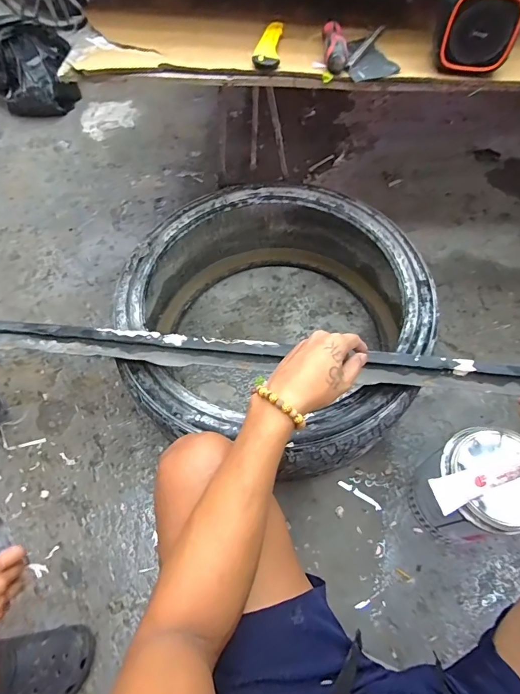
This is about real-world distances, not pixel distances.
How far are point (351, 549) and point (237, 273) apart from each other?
0.697 m

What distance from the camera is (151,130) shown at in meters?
1.375

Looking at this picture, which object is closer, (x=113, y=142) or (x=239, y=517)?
(x=239, y=517)

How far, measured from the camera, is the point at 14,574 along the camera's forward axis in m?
0.572

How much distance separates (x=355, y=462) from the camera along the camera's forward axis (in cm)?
83.8

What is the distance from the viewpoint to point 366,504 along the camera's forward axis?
2.609ft

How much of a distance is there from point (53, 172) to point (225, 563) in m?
1.372

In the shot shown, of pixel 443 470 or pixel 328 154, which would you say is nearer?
pixel 443 470

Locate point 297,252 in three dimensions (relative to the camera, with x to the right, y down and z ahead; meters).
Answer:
(0.102, -0.251, 1.035)

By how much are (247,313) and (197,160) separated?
635 millimetres

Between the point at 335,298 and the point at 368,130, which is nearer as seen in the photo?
the point at 335,298

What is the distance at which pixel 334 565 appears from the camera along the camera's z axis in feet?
2.474

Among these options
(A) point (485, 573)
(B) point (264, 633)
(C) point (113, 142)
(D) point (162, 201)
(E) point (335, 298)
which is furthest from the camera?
(C) point (113, 142)

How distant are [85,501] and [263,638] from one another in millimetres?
558

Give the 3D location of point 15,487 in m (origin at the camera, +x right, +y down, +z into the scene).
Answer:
(-0.503, 0.289, 0.846)

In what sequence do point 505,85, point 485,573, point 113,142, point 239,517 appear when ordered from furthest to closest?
point 113,142 → point 485,573 → point 505,85 → point 239,517

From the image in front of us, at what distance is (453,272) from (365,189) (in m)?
0.426

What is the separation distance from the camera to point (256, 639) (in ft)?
1.327

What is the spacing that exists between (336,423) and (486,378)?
255mm

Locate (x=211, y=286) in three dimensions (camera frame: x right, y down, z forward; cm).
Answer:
(-12.7, -16.1, 104.3)

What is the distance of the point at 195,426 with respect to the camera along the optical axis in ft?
2.080

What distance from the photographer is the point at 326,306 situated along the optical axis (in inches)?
40.21

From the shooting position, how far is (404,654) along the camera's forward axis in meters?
0.685
